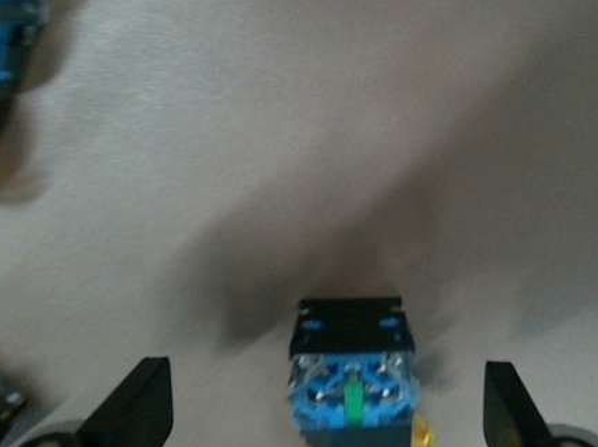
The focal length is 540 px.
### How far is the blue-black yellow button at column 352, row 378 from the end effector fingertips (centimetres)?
1.8cm.

